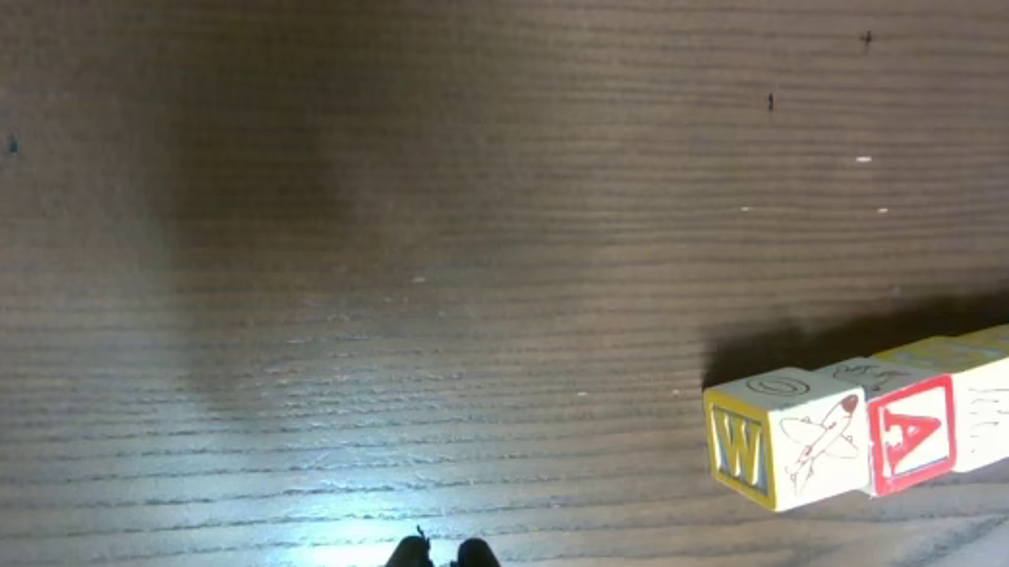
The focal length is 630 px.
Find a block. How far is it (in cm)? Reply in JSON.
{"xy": [783, 415], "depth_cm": 16.8}
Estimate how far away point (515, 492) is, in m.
0.185
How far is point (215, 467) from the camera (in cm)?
16.4
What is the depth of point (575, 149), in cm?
17.3
